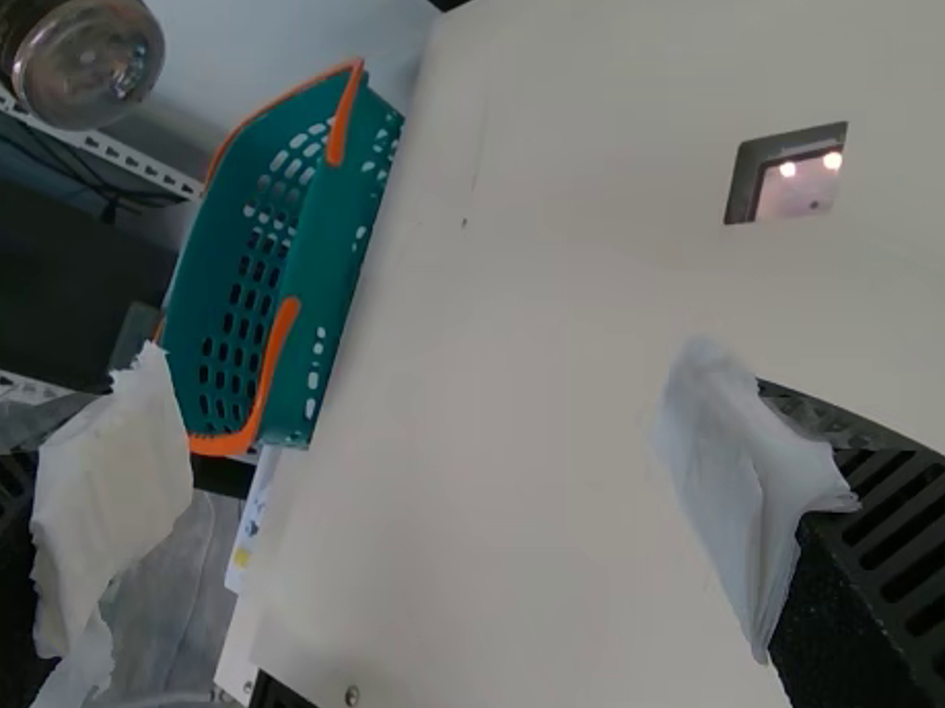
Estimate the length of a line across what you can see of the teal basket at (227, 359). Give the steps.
Real size ≈ 38.7 cm
Edges: (215, 455), (327, 72)
Size in pixels = sqrt((327 - 215)^2 + (455 - 72)^2) = 399 px
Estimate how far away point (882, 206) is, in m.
0.383
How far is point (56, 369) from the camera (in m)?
1.188
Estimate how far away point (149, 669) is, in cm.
237.4
